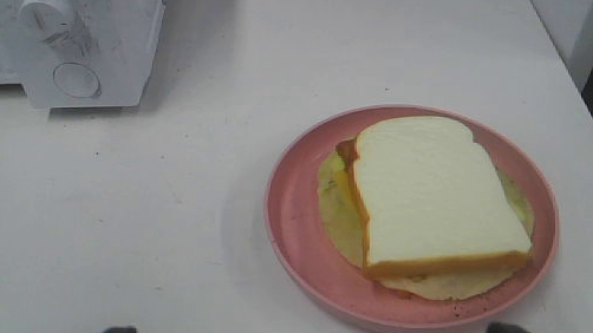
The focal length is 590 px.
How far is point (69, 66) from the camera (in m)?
0.479
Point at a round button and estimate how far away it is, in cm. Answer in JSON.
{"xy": [77, 80], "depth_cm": 49.1}
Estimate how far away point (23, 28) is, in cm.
45.1
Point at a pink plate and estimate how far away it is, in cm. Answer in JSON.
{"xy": [334, 283], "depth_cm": 41.1}
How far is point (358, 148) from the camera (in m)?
0.430
